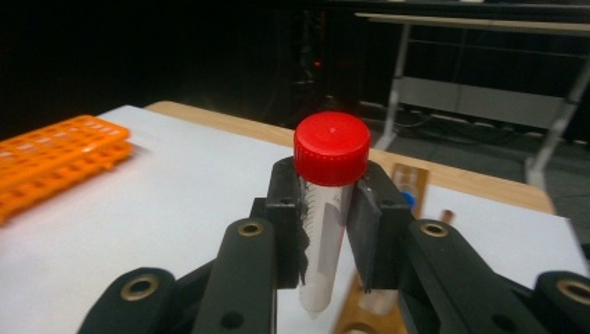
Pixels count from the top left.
The range from the camera to the tube at (x=324, y=235) is nine centimetres.
The depth of point (x=52, y=107) is one hundred one centimetres.
Measured from the camera, the farther of point (x=569, y=125) and point (x=555, y=116) is point (x=569, y=125).
The photo places point (x=413, y=156) at a depth of one hundred sixty-six centimetres.
The estimated depth of point (x=304, y=35) from the camera is one hundred ninety-four centimetres.
